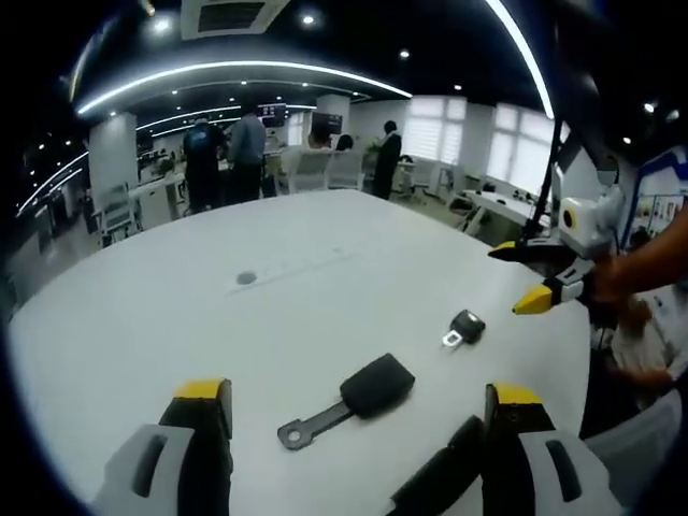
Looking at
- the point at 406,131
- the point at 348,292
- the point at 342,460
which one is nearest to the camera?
the point at 342,460

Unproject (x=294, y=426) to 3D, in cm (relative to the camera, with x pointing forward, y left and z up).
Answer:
(19.6, 6.2, -15.5)

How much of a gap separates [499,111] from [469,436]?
18.062 ft

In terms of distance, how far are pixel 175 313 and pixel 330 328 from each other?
0.268 metres

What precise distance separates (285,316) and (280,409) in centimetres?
15.3

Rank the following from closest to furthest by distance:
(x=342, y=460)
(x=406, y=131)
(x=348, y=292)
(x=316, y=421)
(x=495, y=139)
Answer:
(x=342, y=460) < (x=316, y=421) < (x=348, y=292) < (x=495, y=139) < (x=406, y=131)

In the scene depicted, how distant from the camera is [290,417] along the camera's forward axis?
8.13 inches

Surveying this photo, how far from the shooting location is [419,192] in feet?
15.200

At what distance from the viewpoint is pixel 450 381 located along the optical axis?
0.863 ft

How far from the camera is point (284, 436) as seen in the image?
7.22 inches

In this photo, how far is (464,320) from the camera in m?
0.339

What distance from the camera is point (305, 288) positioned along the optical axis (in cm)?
40.6

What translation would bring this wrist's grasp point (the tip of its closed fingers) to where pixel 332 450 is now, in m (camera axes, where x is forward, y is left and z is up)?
(0.065, 0.024, -0.116)

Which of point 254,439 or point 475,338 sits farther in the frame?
point 475,338

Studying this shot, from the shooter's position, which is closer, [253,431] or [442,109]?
[253,431]

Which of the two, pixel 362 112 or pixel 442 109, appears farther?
pixel 362 112

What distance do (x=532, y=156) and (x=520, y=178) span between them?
58.7 cm

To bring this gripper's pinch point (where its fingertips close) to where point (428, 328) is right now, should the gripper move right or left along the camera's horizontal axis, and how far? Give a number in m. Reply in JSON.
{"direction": "right", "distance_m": 0.117}

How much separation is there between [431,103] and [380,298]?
5.910 metres

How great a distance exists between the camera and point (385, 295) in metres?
0.413

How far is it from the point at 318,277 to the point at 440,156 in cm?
539.0

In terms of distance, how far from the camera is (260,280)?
40.9 centimetres

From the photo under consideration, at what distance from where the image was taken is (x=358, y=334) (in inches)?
12.77

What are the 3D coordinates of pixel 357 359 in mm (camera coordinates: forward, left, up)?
(286, -5, -108)

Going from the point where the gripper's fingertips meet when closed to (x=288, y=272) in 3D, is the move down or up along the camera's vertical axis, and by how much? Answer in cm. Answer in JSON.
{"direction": "up", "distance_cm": 6.8}

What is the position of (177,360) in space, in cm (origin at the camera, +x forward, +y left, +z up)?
(22.9, 24.0, -11.4)

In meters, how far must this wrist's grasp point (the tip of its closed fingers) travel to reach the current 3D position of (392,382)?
0.137
